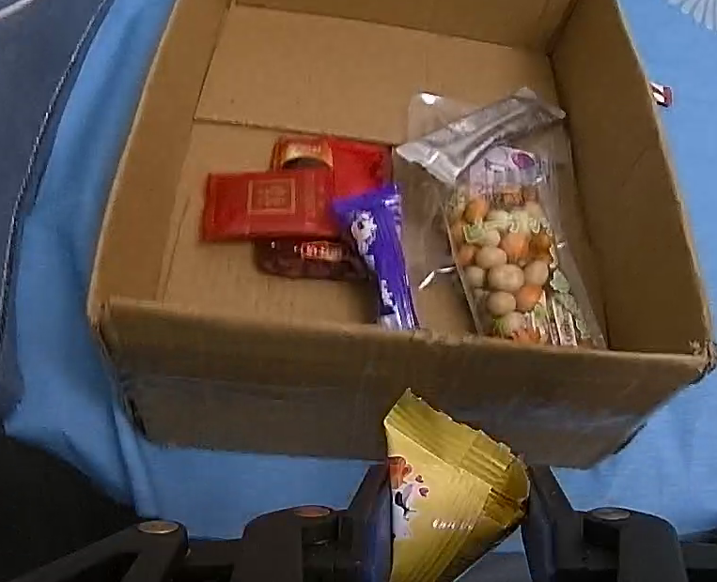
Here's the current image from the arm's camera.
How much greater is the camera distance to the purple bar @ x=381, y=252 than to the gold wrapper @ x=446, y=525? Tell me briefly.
Looks like 23.8 cm.
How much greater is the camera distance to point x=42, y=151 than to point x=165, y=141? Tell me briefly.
Looks like 6.0 cm.
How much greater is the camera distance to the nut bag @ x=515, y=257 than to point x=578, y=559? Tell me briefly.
Looks like 29.5 cm.
